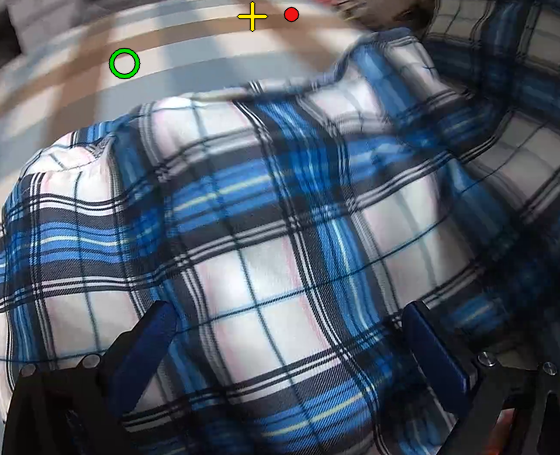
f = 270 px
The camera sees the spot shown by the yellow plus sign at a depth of 28cm.
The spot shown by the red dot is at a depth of 29cm.
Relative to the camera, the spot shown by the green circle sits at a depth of 21cm.
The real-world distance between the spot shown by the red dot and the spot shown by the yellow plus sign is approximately 6cm.
